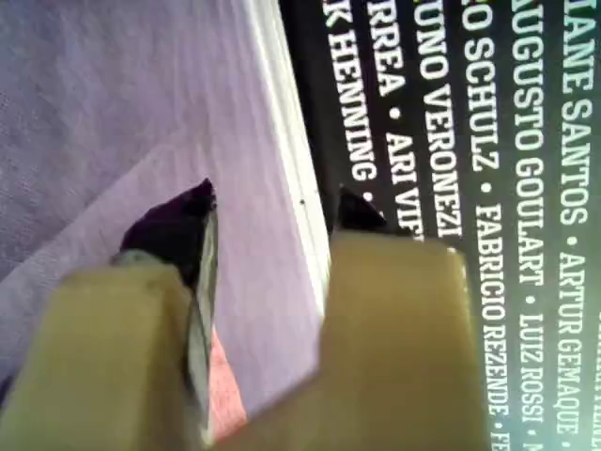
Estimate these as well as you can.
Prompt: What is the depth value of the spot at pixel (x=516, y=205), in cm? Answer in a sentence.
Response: The spot at pixel (x=516, y=205) appears at a camera distance of 53.2 cm.

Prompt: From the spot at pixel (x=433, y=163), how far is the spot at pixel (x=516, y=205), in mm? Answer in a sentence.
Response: The estimated distance from the spot at pixel (x=516, y=205) to the spot at pixel (x=433, y=163) is 101 mm.

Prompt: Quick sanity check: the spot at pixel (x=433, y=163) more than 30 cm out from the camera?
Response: Yes

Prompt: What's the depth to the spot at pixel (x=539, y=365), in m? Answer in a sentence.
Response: The spot at pixel (x=539, y=365) appears at a camera distance of 0.642 m.

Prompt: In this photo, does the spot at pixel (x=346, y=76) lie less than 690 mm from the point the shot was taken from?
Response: Yes

